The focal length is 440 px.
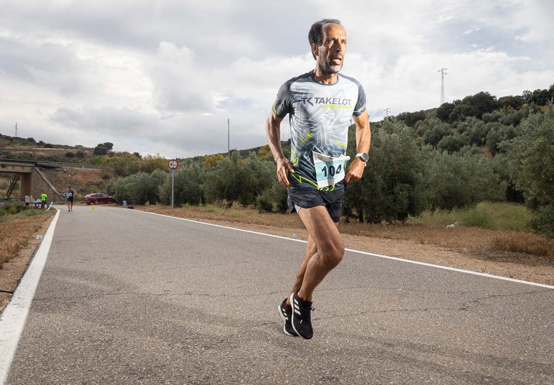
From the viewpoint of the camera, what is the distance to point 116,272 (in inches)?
245

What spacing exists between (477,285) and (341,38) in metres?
3.81

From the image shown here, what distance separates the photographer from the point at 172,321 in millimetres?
3824

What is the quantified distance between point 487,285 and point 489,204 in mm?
27050

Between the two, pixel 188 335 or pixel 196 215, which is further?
pixel 196 215

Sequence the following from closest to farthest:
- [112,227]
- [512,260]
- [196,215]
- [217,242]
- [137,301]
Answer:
[137,301] < [512,260] < [217,242] < [112,227] < [196,215]

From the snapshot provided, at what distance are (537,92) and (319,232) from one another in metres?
84.0

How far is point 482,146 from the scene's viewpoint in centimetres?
5847

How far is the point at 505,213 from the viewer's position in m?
23.7

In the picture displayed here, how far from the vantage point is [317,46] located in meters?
3.20

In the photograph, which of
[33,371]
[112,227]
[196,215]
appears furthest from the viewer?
[196,215]

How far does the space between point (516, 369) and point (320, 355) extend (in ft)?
4.11

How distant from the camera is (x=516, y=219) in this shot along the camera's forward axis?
19.5 meters

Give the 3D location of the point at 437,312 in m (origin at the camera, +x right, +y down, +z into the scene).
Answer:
(1.53, 1.14, 4.20)

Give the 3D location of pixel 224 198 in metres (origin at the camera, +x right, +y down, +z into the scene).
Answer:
(-3.95, 0.48, 32.91)

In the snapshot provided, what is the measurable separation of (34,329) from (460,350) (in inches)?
131

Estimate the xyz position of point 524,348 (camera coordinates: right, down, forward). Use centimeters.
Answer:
(181, 114, 322)

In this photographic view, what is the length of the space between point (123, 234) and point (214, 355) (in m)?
9.77

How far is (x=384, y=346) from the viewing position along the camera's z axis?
3215 mm

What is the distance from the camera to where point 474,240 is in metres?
11.5

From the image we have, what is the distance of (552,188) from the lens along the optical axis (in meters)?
10.5

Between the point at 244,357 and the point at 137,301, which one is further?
the point at 137,301
